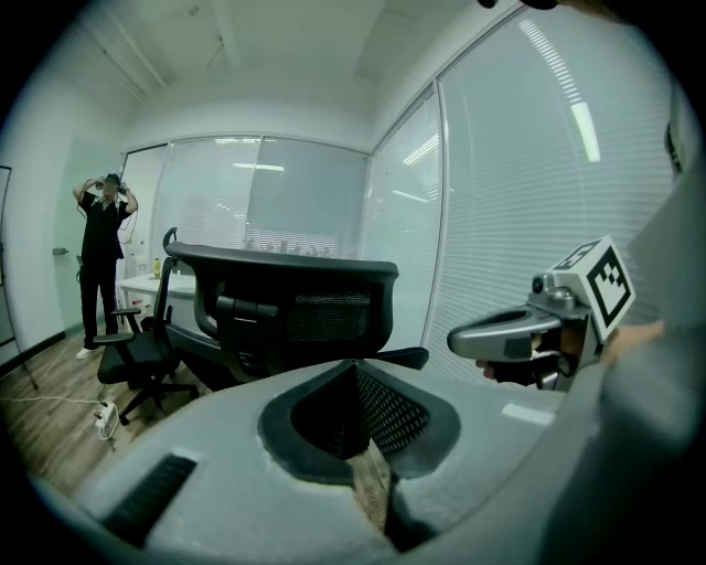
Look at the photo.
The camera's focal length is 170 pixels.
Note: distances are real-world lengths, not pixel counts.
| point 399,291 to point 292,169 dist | 1663 millimetres. |
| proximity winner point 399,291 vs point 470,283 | Point 470,283. |
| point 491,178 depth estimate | 490 millimetres. |
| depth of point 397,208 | 1164 millimetres. |
